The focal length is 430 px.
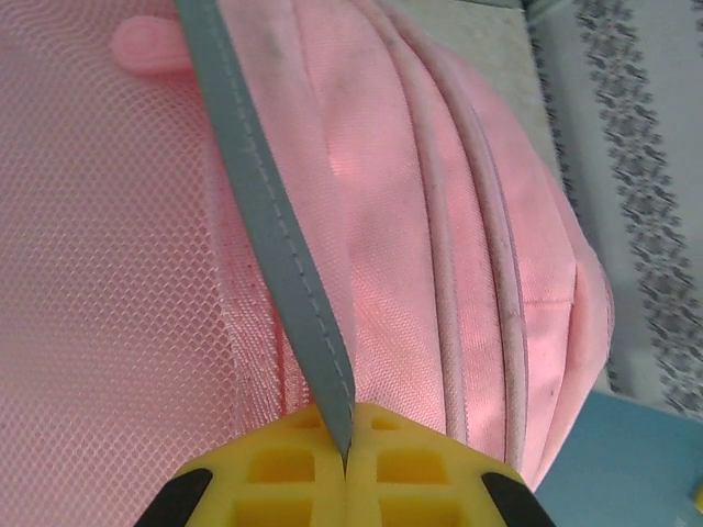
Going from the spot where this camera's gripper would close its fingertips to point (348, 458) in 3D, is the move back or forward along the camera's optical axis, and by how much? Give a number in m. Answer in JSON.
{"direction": "back", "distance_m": 0.026}

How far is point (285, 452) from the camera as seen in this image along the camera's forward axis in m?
0.072

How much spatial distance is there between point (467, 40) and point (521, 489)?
623 millimetres

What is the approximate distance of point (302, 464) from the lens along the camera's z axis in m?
0.072

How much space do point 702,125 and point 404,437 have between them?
700mm

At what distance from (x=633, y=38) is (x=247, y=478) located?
0.769 m

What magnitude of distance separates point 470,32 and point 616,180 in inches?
12.52

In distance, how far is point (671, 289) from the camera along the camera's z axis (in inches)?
24.58

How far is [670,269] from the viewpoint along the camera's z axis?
61.9 cm

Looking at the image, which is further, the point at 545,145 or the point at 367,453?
the point at 545,145

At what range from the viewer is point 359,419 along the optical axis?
0.081m

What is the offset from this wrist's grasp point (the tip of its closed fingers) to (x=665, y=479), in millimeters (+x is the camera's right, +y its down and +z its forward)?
(200, 99, 174)

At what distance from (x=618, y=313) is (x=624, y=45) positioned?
40.2cm

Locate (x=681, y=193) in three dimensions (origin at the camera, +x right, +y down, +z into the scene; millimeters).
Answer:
(467, -102, 591)

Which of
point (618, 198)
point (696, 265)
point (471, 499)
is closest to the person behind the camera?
point (471, 499)

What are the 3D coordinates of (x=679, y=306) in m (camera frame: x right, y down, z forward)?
(0.486, 0.058, 0.620)

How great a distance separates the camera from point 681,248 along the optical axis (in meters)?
0.604

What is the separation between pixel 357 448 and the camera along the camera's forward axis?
0.071 metres

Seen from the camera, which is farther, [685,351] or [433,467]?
[685,351]

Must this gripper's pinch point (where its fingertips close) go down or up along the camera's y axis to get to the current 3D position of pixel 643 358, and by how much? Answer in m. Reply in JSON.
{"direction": "down", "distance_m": 0.110}

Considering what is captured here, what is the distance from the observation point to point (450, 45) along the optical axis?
55.1 cm

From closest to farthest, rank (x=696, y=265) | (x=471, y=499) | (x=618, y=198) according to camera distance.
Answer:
(x=471, y=499) < (x=696, y=265) < (x=618, y=198)

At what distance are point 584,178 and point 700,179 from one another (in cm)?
15.1

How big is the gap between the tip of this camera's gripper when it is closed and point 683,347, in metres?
0.732

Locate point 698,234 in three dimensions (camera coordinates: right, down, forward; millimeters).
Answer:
(485, -45, 585)

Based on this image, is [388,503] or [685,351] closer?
[388,503]

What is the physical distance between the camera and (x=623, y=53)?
614 mm
